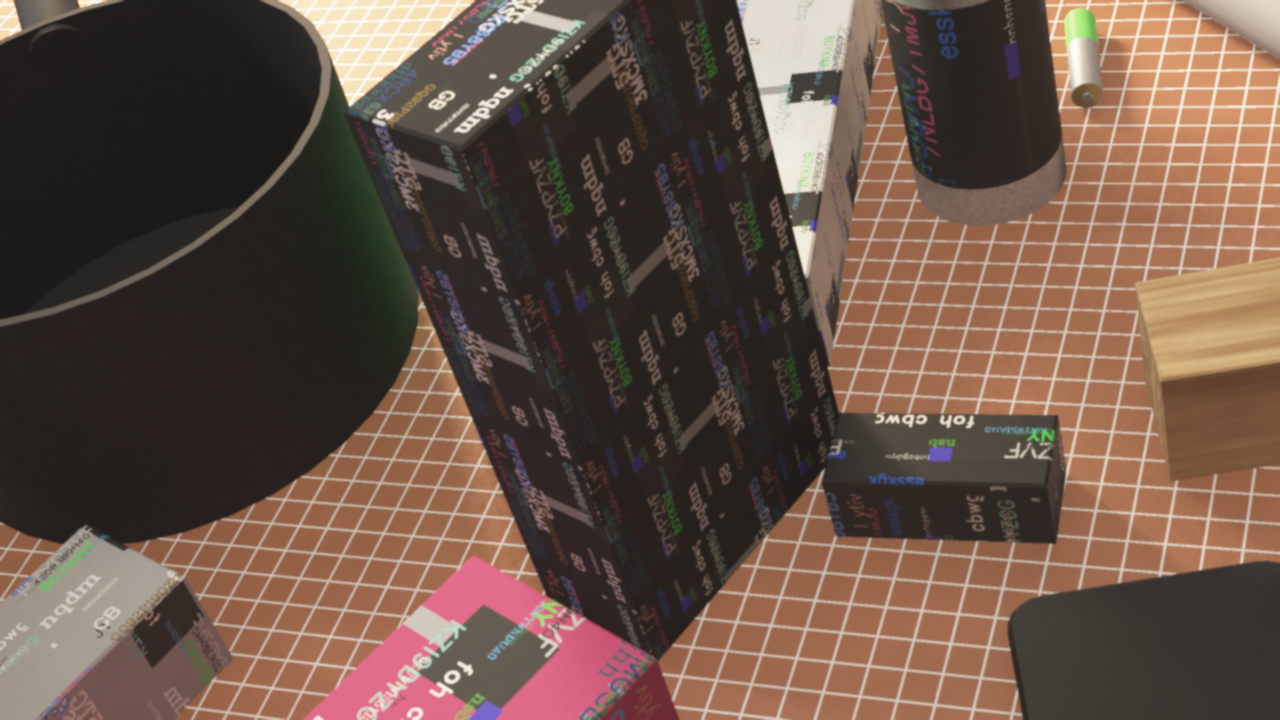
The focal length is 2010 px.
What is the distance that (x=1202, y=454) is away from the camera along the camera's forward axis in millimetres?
537

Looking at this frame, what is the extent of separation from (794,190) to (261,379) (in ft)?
0.561

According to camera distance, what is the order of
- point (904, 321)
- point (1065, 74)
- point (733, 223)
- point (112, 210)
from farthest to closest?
1. point (112, 210)
2. point (1065, 74)
3. point (904, 321)
4. point (733, 223)

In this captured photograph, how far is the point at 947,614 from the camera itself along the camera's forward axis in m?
0.530

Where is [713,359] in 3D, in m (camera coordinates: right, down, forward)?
(0.019, 0.000, 0.519)

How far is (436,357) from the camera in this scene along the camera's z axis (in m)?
0.658

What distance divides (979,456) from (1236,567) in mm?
71

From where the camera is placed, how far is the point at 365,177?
2.094 ft

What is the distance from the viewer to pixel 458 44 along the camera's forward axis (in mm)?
456

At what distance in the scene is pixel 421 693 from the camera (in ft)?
1.468

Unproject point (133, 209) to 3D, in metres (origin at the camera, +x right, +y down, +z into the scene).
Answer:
(-0.186, -0.055, 0.737)

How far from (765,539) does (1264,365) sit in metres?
0.143

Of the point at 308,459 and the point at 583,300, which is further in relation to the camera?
the point at 308,459

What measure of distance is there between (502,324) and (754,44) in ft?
0.797

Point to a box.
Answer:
[610, 288]

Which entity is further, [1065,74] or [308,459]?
[1065,74]

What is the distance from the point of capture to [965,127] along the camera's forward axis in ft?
2.015

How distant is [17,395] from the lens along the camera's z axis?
584mm
